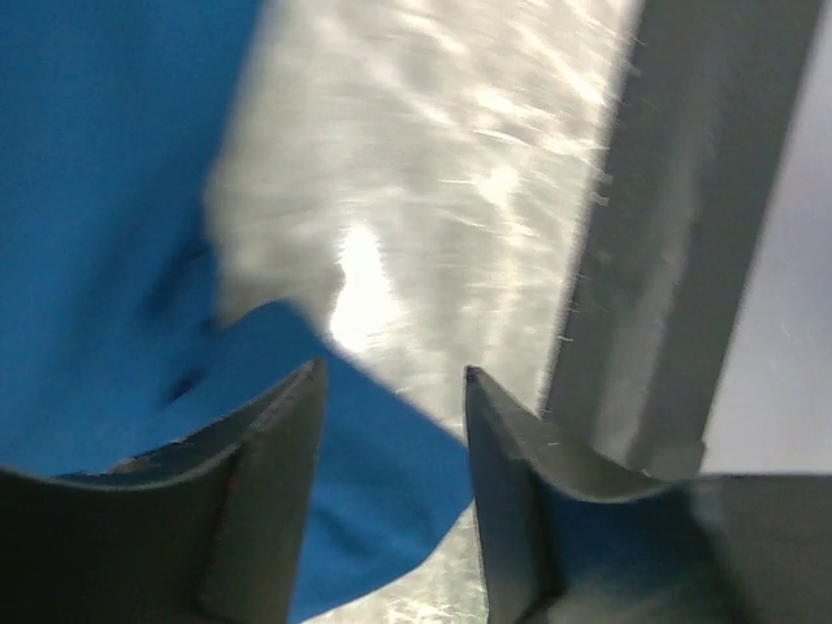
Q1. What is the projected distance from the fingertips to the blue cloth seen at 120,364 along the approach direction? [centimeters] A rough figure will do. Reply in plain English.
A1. Around 3 centimetres to go.

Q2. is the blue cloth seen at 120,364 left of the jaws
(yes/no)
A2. Yes

